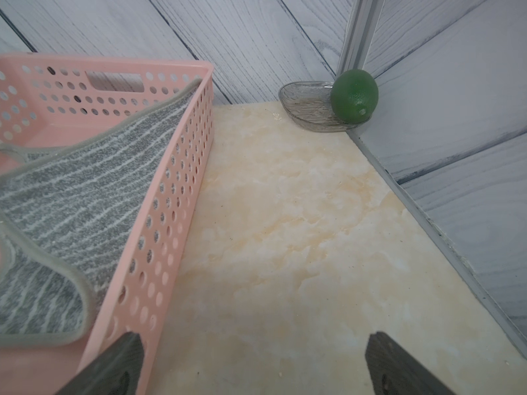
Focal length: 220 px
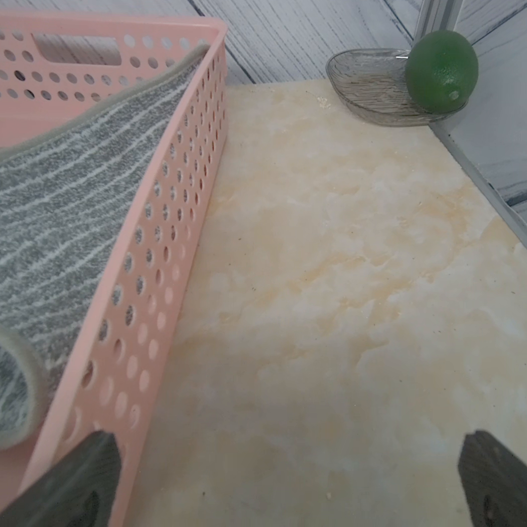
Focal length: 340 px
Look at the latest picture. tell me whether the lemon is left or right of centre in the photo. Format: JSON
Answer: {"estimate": "right"}
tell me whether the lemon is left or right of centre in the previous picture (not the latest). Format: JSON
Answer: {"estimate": "right"}
